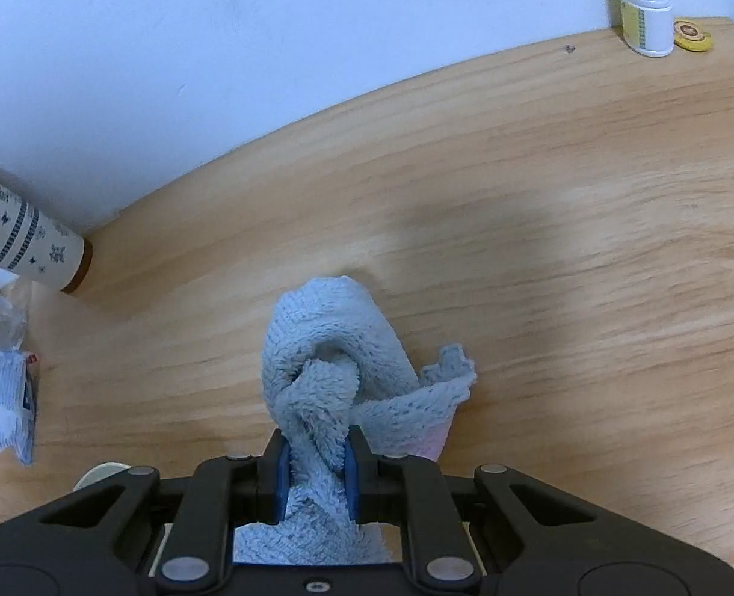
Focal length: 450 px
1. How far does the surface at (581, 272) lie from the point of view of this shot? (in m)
Around 0.209 m
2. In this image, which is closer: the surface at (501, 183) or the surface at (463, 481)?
The surface at (463, 481)
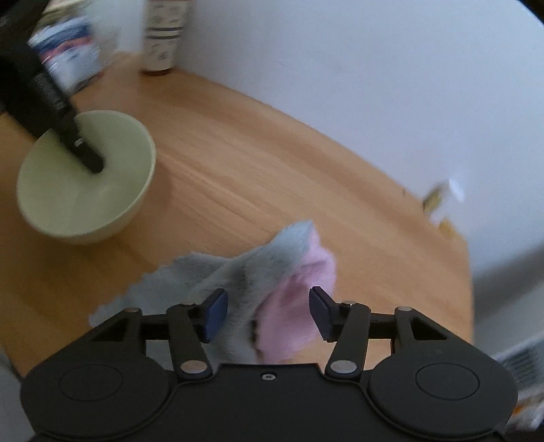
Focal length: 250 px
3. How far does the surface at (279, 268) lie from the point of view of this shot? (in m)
Around 0.134 m
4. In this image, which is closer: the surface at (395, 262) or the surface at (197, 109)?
The surface at (395, 262)
